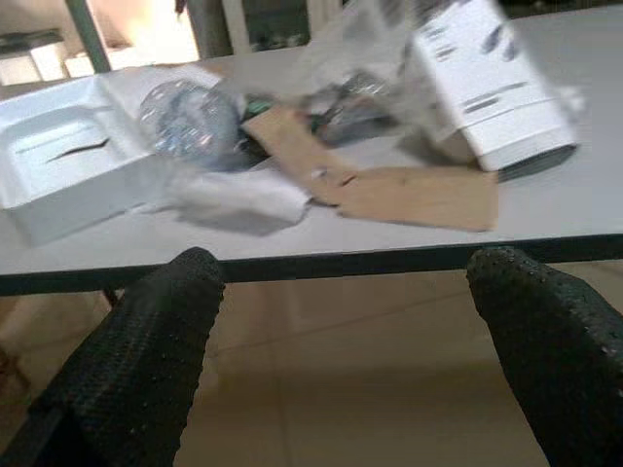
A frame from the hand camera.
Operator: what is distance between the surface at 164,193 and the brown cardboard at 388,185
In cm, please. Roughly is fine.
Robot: 14 cm
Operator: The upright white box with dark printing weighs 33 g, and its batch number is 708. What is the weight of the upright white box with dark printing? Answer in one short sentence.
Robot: The upright white box weighs 33 g.
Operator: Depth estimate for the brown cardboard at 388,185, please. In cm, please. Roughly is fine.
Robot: 24 cm
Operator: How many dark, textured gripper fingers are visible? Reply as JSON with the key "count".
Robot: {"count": 2}
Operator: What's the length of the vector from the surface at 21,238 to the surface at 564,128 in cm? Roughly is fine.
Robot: 35 cm
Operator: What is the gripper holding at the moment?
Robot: nothing
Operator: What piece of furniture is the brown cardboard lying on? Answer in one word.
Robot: table
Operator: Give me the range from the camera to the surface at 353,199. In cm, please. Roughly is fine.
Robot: 24 cm
